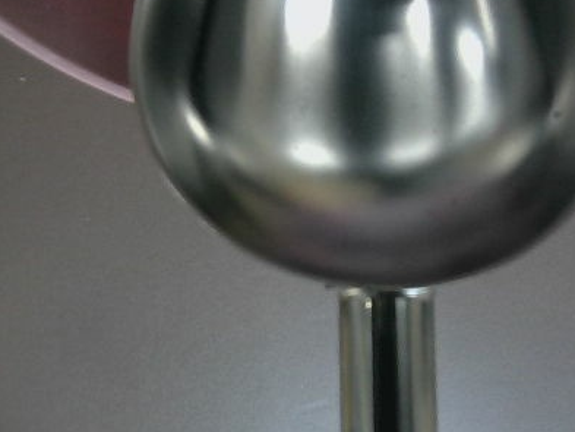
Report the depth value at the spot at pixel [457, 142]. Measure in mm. 96
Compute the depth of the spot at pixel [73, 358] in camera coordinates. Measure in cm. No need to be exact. 33
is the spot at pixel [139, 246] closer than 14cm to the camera No
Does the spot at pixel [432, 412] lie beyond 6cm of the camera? Yes
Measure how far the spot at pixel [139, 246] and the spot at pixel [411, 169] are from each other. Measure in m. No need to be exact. 0.22
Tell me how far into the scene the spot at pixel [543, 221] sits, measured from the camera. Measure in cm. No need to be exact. 11
